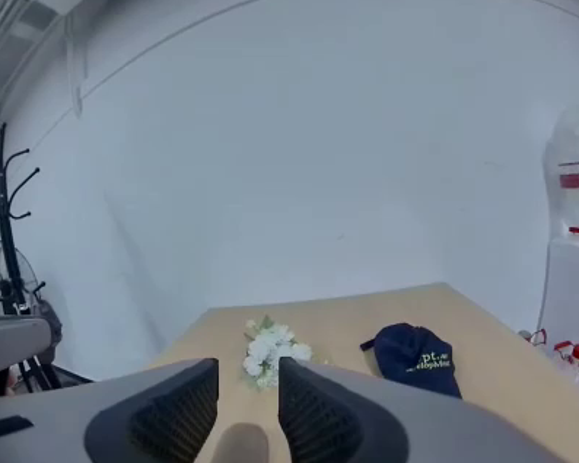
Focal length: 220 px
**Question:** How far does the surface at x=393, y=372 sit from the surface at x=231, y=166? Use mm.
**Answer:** 930

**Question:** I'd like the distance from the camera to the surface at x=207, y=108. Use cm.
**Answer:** 93.8

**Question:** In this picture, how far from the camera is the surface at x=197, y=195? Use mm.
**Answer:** 981

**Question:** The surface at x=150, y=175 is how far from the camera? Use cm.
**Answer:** 100.2

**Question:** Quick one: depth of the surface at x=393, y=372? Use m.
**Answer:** 0.395

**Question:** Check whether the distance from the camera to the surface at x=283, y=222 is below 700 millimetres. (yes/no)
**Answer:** No

